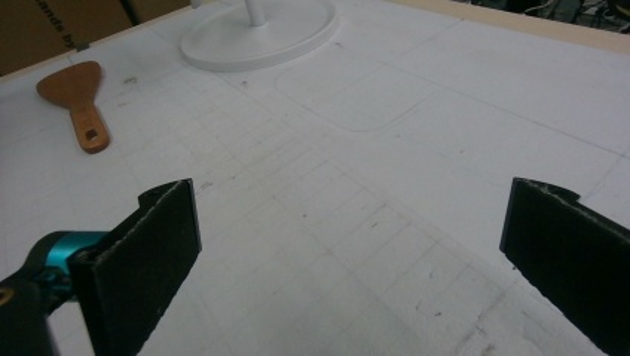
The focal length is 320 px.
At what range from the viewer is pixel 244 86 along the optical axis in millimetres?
337

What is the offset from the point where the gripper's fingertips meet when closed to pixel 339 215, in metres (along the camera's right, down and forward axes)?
(0.007, 0.018, 0.092)

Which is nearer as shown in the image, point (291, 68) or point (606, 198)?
point (606, 198)

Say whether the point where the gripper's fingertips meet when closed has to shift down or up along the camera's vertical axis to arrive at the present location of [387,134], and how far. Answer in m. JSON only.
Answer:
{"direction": "up", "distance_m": 0.040}

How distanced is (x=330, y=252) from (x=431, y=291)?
0.188ft

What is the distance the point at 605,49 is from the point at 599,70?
3.9cm

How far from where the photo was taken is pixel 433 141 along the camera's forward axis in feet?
0.781

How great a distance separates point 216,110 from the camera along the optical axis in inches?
12.31

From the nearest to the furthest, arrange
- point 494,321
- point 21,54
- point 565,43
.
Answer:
1. point 494,321
2. point 565,43
3. point 21,54

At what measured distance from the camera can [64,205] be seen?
0.250 m

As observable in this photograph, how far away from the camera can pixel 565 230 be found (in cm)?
7.0

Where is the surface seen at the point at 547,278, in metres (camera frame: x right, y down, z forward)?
(0.055, 0.024, 0.076)

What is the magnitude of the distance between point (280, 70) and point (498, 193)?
24.7 cm

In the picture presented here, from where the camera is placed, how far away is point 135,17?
1678 mm

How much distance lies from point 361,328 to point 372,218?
0.216ft

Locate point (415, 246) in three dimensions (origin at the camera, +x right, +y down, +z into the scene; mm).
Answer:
(57, 39, 182)

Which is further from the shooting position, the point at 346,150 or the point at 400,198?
the point at 346,150

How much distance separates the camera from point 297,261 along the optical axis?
186mm

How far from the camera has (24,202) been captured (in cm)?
25.9

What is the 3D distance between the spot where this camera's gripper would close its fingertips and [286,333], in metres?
0.088

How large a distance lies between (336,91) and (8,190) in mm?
299

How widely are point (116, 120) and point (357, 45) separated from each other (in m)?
0.269

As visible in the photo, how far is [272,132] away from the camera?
10.80 inches

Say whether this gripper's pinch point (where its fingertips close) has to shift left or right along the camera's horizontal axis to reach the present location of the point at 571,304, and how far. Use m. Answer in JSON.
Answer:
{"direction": "right", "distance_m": 0.047}

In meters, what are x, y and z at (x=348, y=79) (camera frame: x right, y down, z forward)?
(0.033, -0.096, 0.316)

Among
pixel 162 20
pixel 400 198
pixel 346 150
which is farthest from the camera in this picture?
pixel 162 20
